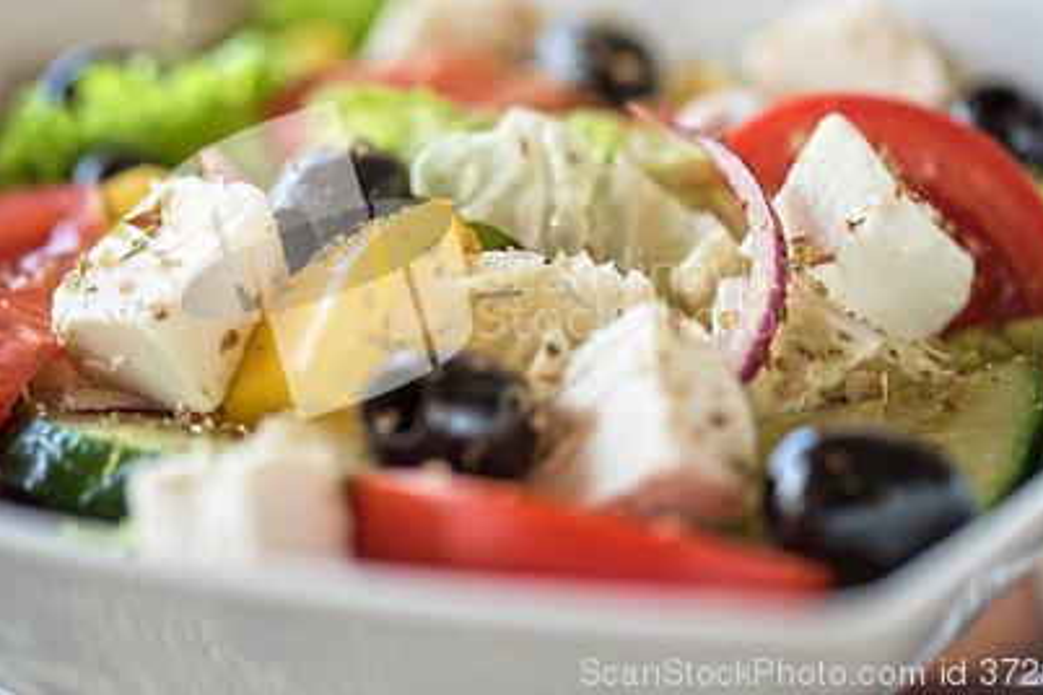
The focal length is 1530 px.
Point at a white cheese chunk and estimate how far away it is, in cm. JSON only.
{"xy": [175, 291], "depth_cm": 16.9}
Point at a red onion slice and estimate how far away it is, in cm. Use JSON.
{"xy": [764, 252], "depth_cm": 17.3}
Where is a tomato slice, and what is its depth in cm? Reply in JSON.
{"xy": [548, 538], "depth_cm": 13.8}
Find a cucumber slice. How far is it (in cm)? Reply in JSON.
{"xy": [956, 424], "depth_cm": 17.3}
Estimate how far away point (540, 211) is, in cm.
19.4
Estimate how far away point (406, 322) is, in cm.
16.7
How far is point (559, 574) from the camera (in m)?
0.139
